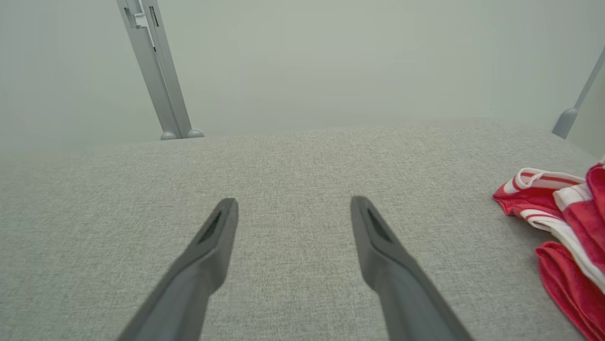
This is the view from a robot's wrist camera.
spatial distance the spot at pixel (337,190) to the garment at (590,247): 173 mm.
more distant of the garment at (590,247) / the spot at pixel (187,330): The garment at (590,247).
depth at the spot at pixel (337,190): 268 mm.
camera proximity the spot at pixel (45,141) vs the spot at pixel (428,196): The spot at pixel (428,196).
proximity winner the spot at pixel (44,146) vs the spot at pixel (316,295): The spot at pixel (316,295).
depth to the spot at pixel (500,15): 604 mm.
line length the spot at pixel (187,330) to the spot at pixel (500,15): 775 mm.
